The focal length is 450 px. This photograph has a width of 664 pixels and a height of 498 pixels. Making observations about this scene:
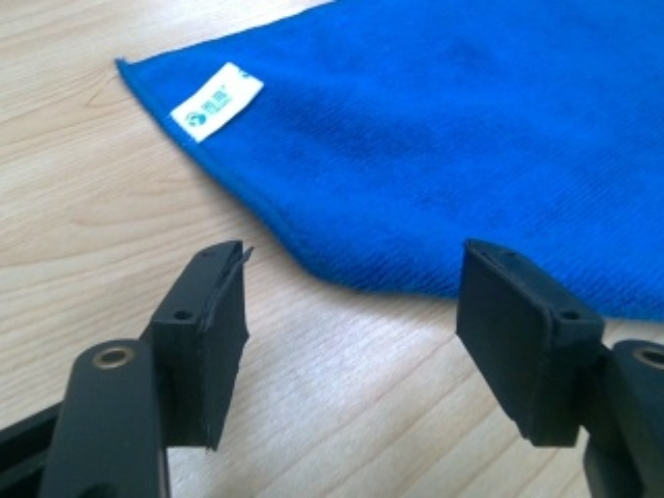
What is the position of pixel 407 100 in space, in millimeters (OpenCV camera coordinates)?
(32, -63, 192)

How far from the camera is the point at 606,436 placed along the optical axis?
0.068m

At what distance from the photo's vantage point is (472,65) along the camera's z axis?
21.1 centimetres

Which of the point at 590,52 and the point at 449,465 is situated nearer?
the point at 449,465

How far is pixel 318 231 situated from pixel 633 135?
14.7 cm

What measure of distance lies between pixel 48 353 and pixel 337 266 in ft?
0.287

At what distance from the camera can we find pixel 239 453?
0.379 ft

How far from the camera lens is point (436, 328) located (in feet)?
0.462

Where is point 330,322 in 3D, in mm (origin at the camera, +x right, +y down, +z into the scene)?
(-1, 22, 138)

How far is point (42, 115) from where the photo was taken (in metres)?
0.167

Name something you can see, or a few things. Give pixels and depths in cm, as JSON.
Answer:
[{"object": "cloth", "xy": [509, 135], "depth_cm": 18.8}]

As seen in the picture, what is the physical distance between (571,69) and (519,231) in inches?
4.24

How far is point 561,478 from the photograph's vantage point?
0.123 m

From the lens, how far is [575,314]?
71mm

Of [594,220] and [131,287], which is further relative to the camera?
[594,220]

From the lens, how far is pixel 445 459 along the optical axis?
121 millimetres

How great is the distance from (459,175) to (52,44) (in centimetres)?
18.1

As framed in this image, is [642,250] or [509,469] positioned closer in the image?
[509,469]
